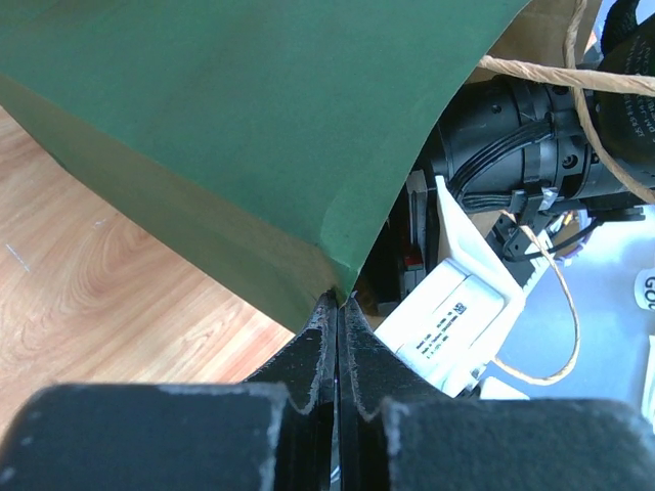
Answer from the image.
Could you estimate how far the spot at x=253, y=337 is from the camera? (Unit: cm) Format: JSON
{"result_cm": 38}
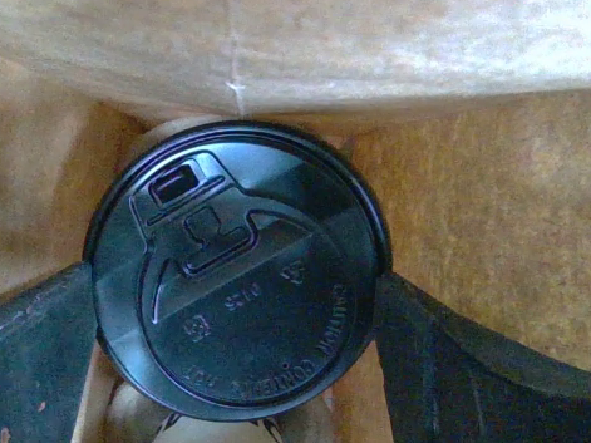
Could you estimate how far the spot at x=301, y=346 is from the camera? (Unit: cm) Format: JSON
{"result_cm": 14}
